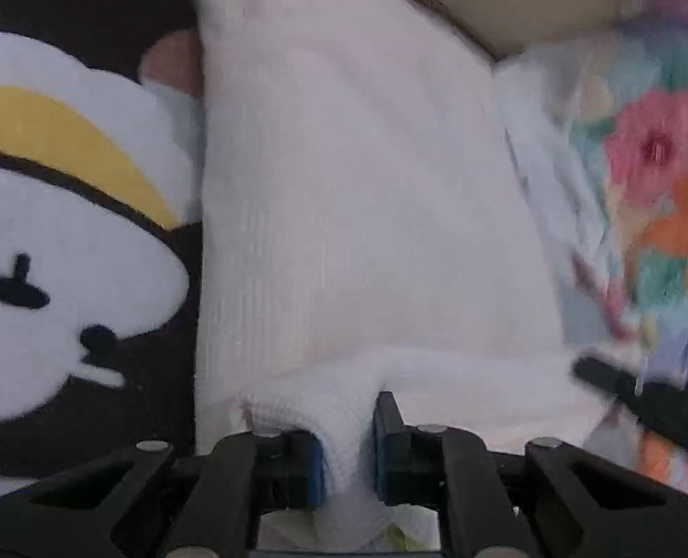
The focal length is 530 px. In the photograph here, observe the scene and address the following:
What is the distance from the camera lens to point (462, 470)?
8.7cm

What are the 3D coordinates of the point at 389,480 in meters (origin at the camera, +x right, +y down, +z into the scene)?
(0.010, 0.042, 0.105)

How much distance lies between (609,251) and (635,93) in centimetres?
18.6

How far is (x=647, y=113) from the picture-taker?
503 mm

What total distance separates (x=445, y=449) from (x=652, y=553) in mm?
49

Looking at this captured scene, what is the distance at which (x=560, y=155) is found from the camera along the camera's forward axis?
0.527 meters

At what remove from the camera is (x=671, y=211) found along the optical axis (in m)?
0.548

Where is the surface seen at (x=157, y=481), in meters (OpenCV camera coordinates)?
(-0.033, 0.035, 0.083)

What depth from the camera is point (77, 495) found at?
0.077 m

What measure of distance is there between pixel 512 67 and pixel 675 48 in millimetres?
187

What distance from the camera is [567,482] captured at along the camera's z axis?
0.078m

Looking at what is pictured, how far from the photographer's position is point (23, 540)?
56mm

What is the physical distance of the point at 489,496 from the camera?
7.7 centimetres

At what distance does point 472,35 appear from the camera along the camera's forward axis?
19.96 inches

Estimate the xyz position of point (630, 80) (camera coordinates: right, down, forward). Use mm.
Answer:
(309, -216, 481)

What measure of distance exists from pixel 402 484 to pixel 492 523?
0.038 meters

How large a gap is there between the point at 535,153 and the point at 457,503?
0.493 m
